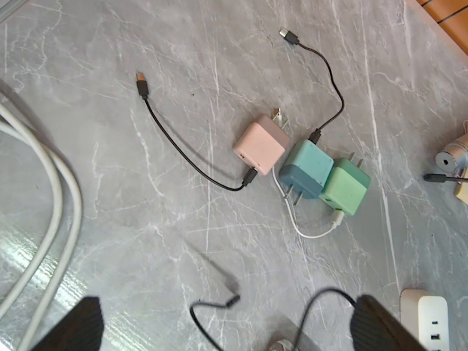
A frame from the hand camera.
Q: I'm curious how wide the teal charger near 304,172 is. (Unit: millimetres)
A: 46
